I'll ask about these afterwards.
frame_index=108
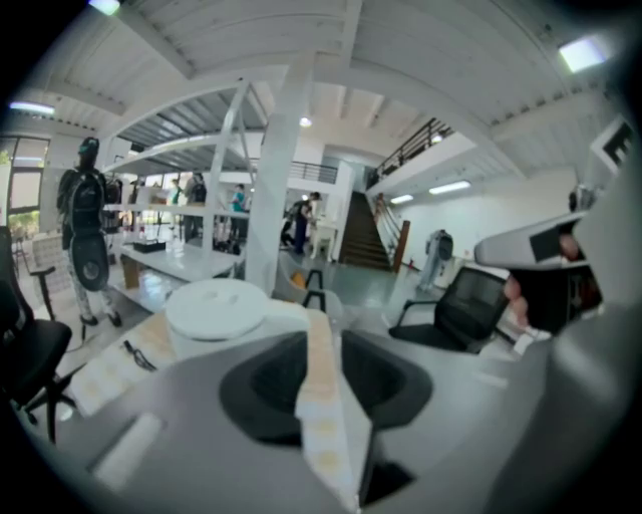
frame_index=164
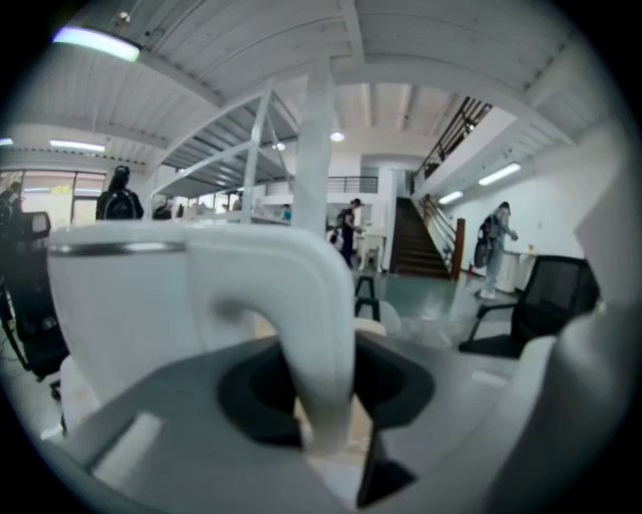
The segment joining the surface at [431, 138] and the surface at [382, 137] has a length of 7.0 feet.
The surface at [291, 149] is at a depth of 18.3 feet.
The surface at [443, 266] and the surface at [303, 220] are 10.4 feet apart.
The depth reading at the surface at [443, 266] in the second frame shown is 8.9 feet.
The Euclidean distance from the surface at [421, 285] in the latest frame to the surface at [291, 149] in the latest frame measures 22.3 feet.
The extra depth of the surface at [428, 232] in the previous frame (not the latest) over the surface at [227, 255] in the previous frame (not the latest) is 8.1 feet.
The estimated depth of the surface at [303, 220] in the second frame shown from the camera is 3.7 feet.
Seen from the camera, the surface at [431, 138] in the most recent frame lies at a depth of 14.8 feet.
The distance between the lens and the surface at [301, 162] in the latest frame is 3.5 feet.
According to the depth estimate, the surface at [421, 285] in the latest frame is 6.9 feet from the camera.
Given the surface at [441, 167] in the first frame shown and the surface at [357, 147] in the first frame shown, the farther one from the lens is the surface at [357, 147] in the first frame shown.
